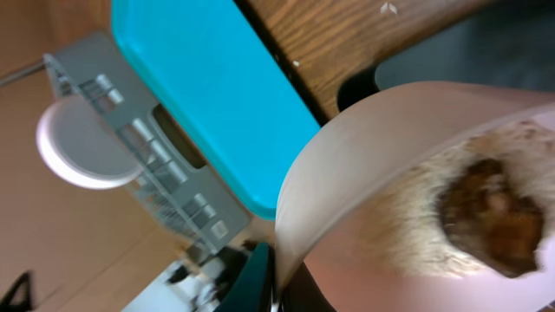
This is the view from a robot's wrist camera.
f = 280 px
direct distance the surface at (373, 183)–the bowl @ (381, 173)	0.3 cm.
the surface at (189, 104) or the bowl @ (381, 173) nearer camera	The bowl @ (381, 173).
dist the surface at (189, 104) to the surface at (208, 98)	7.3 cm.
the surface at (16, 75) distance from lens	83.4 cm.
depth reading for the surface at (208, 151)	52.4 cm.
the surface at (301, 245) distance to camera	7.1 cm.
